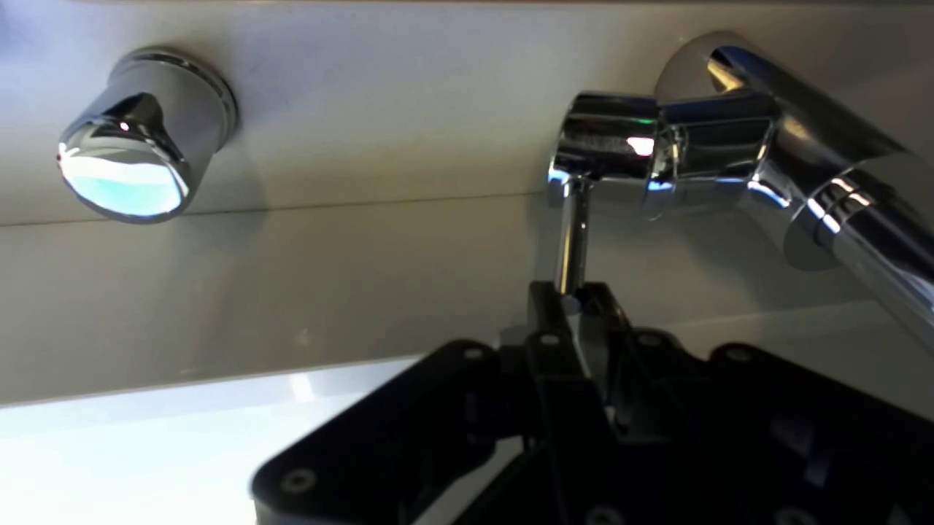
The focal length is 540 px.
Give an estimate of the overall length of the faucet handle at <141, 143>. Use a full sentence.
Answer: Based on the photo, the length of the faucet handle at <141, 143> is estimated at 6.9 centimeters.
